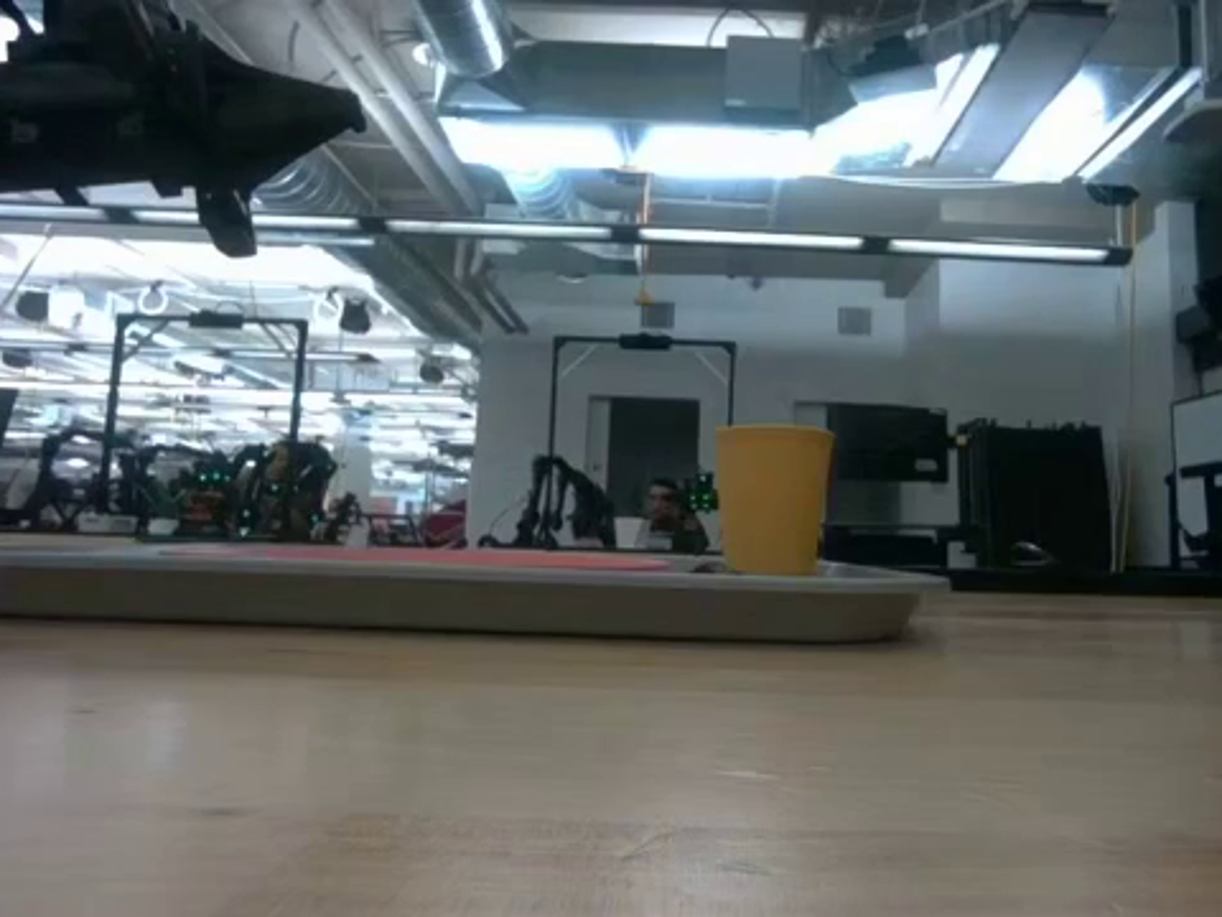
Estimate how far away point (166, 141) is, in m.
0.43
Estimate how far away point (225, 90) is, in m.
0.41
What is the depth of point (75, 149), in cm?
38.4
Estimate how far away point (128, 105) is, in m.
0.38
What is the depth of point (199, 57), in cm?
38.8
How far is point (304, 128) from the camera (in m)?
0.42
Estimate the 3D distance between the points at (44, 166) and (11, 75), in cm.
3.9
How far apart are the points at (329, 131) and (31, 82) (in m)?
0.12
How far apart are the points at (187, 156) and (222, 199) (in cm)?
6.0
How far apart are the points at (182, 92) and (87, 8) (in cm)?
6.2
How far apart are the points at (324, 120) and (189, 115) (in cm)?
6.0
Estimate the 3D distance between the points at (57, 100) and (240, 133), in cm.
7.3
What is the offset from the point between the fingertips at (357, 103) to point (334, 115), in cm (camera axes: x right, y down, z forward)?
-0.8, 1.0, -0.8
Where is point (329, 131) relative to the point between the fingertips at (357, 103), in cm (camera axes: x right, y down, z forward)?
-1.4, 1.6, -0.2
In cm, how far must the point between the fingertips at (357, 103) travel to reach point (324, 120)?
2.2
